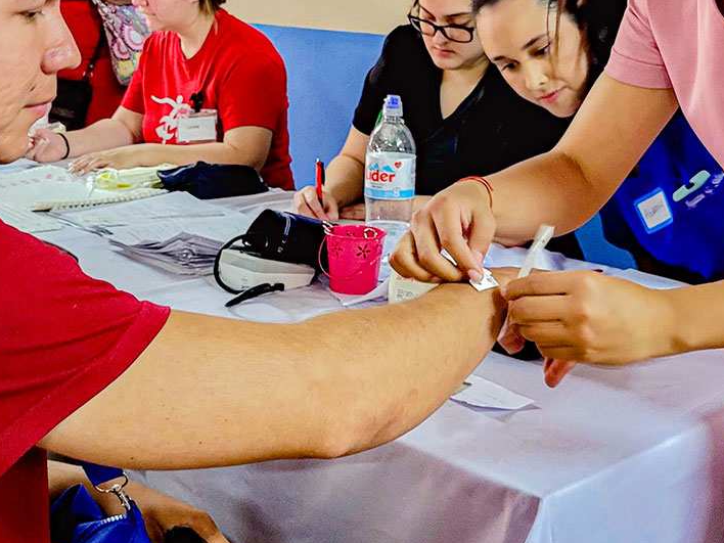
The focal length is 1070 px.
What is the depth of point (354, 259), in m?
1.602
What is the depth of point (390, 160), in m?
2.086
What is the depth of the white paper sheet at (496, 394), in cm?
125.0
